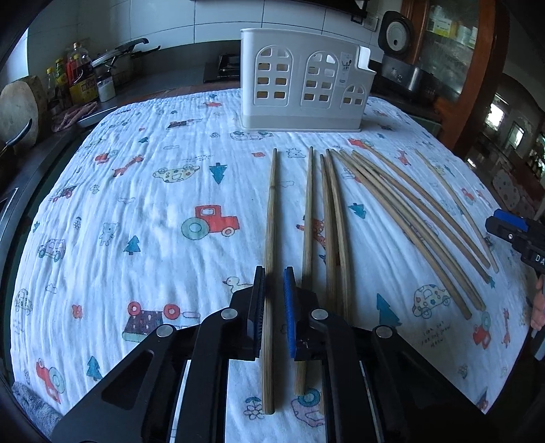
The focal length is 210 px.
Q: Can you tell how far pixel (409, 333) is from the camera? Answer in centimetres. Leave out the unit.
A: 11.2
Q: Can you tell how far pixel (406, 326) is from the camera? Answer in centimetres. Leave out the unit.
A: 11.6
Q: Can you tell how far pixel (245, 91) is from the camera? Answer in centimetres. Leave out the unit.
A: 22.9
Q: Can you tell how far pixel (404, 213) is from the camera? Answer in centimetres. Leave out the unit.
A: 18.3
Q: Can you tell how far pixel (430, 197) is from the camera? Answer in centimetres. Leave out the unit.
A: 20.4
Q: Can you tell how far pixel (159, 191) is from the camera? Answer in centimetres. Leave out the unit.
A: 17.9
